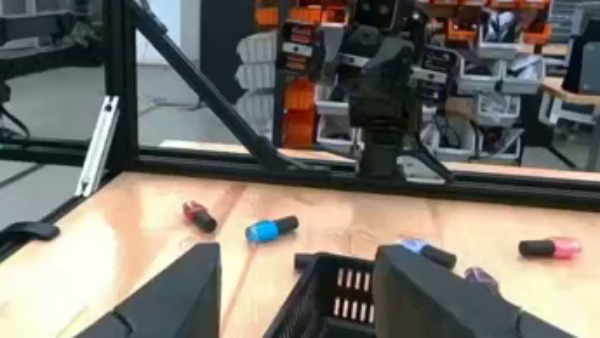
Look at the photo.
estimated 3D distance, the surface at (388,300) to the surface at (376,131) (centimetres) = 66.5
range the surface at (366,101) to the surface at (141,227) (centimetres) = 32.0
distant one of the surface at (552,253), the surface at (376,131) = surface at (376,131)
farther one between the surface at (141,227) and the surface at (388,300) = surface at (141,227)
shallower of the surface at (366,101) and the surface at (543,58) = surface at (366,101)
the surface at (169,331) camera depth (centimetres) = 6.7
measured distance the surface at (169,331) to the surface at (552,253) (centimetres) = 60.9
